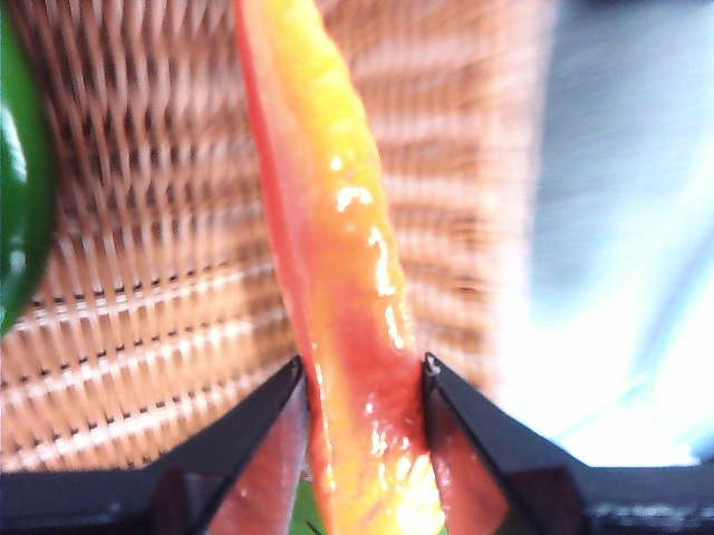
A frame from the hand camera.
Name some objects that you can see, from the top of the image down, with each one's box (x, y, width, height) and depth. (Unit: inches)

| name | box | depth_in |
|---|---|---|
| wicker basket | [0, 0, 552, 470] | 6.9 |
| green pepper | [0, 3, 56, 332] | 4.9 |

